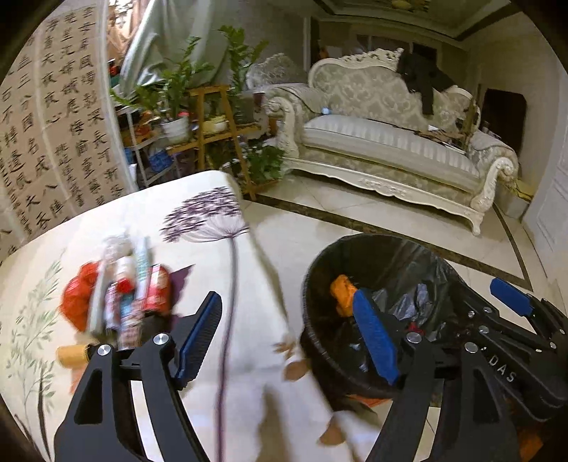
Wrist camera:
Input: Camera-to-surface at (162, 254) range?
A. 11.0 centimetres
B. 22.3 centimetres
Output: B
Input: Which one is deeper in the image, the surface at (203, 307) or the surface at (263, 191)?
A. the surface at (263, 191)
B. the surface at (203, 307)
Output: A
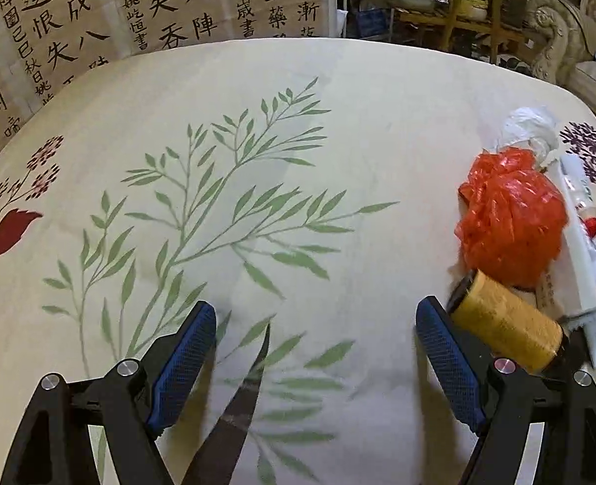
Input: Camera-to-surface at (279, 319) range?
A. 22.3 centimetres
B. 12.7 centimetres
Output: B
Input: Which one is deeper in the image, the surface at (210, 443) or the surface at (143, 58)?
A. the surface at (143, 58)
B. the surface at (210, 443)
Output: A
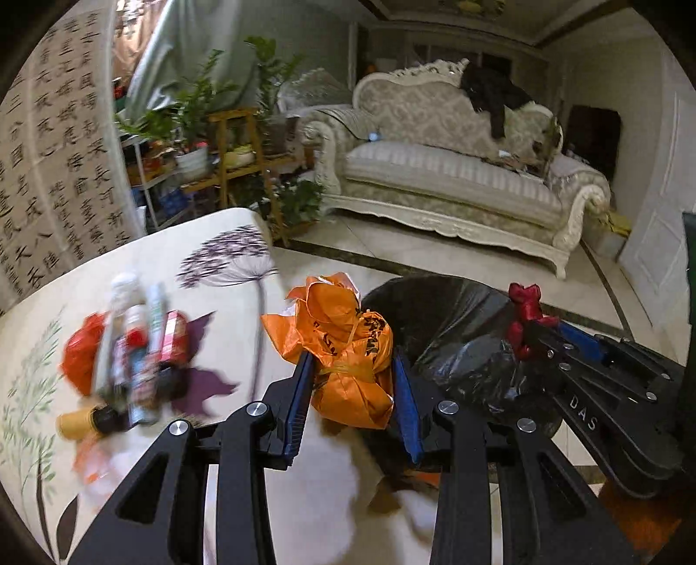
Input: Camera-to-surface at (570, 287) range?
A. 124.8 centimetres
B. 219.4 centimetres
Output: A
Input: Which one is deeper in the image, the surface at (303, 475) or the surface at (421, 114)?
A. the surface at (421, 114)
B. the surface at (303, 475)
Output: A
